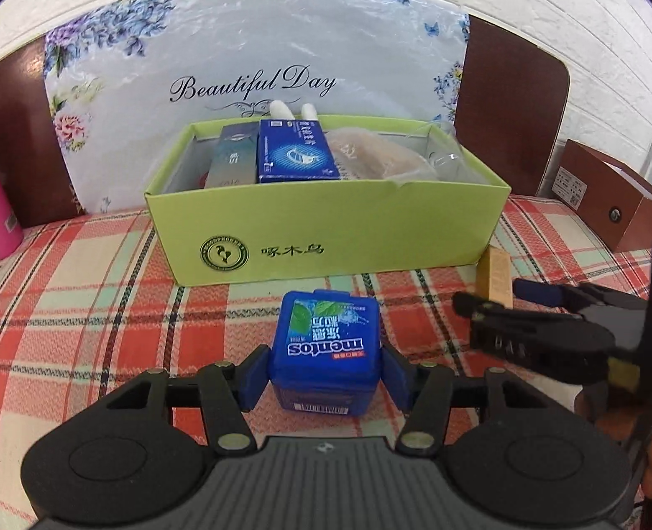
In the real scene, the green box at pixel x=329, y=231 and the blue carton at pixel x=296, y=153 are separated by 6.4 centimeters, point to point.
Going straight from the grey-green carton at pixel x=231, y=162 to the point at x=72, y=266 covers 20.2 centimeters.
The 3D distance between the point at x=250, y=54 and the point at x=340, y=353 comes to 28.5 centimeters.
The camera sees the blue carton at pixel x=296, y=153 at a depth of 22.2 centimeters.
Out of the point at x=165, y=211 and the grey-green carton at pixel x=231, y=162, closest to the camera is the point at x=165, y=211.
The z-distance from the camera to the green box at pixel x=329, y=231 is 22.0 centimeters.
Measured from the camera, the closer of the point at x=133, y=69 and the point at x=440, y=49 is the point at x=133, y=69.
